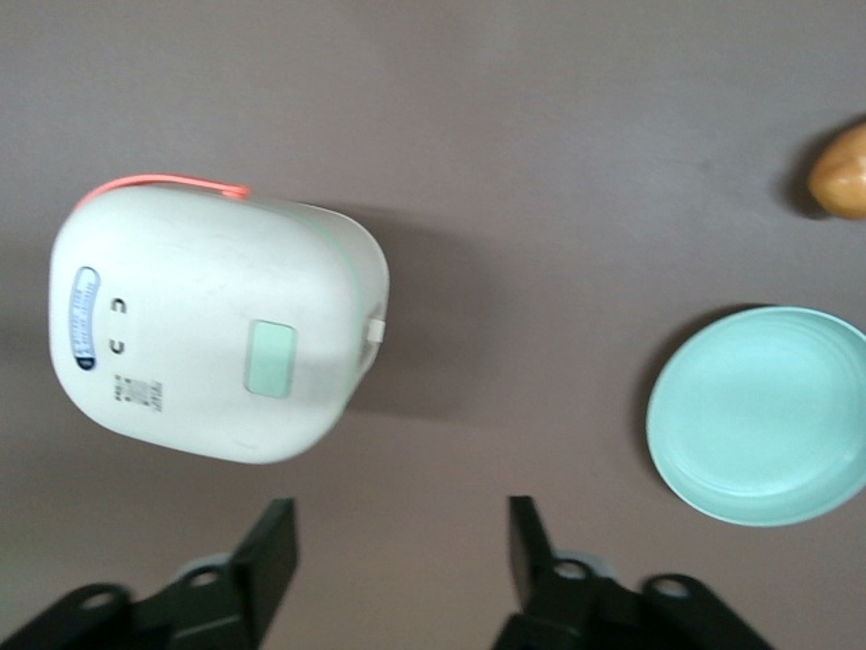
1. Looking at this photo, what's the depth of the pale green button? No need to be exact.
The depth is 0.30 metres.
2. Horizontal alignment with the pale green button requires moving which way, left or right?
Confirmed: left.
3. Estimate the straight-line distance from the gripper tips to the green plate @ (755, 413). No need to be exact.
The fingertips are 0.41 metres from the green plate.
4. which way in the cam pic up or down so the jaws face the pale green button
Shift up, then it points at the pale green button.
